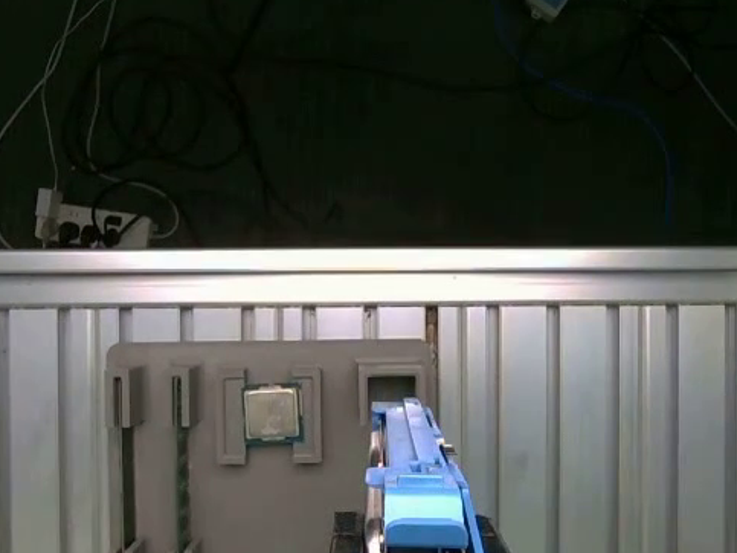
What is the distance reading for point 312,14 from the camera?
1.247 m

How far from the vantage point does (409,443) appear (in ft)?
0.628

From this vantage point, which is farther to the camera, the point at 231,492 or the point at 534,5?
the point at 534,5

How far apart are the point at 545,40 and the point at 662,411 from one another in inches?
40.96

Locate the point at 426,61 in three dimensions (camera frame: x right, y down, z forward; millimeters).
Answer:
(118, -434, 1244)

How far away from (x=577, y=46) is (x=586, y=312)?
40.33 inches

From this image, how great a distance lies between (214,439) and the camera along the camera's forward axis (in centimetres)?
37.7

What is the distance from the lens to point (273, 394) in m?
0.371

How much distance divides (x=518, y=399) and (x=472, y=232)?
865mm

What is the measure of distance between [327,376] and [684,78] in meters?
1.196

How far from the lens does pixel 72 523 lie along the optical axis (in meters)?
0.385

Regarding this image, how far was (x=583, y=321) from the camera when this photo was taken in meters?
0.394

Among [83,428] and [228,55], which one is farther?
[228,55]

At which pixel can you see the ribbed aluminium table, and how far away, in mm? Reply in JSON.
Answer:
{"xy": [646, 437], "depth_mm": 391}

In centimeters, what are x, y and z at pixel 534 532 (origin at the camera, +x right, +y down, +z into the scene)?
(10.9, 16.8, 38.6)

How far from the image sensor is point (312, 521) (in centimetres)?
37.6

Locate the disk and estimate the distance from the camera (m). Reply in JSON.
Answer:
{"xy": [421, 506], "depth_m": 0.132}

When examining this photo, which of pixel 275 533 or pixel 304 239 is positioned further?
pixel 304 239

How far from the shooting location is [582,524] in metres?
0.387
